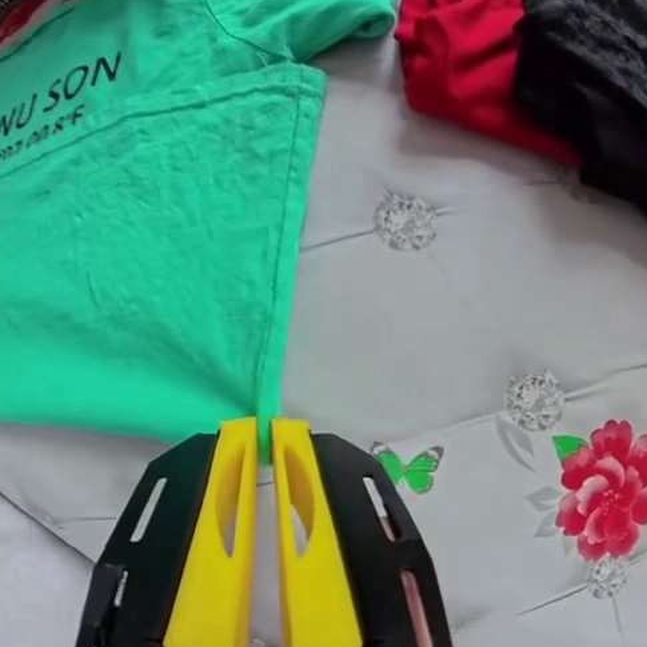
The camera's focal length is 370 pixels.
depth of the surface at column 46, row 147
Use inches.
It's 9.6 in away.
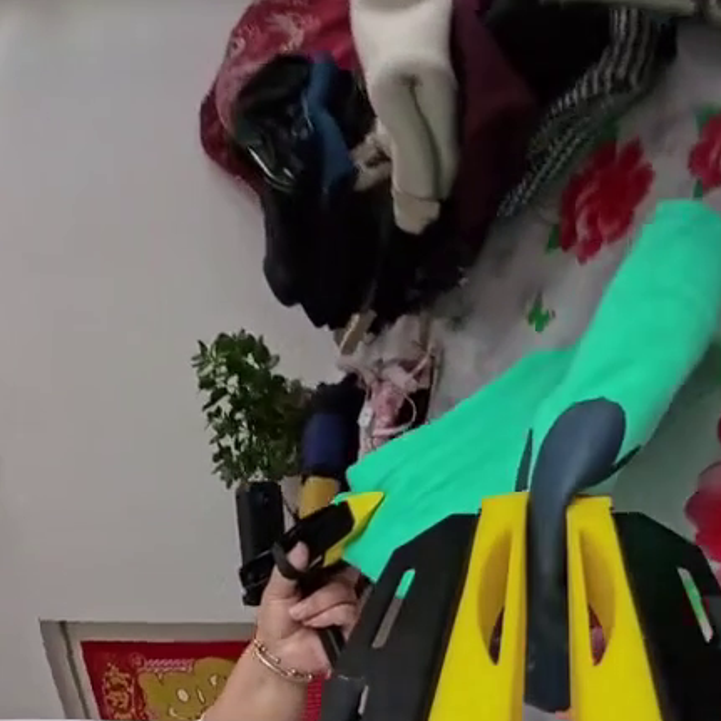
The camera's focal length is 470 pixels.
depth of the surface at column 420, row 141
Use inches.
It's 18.8 in away.
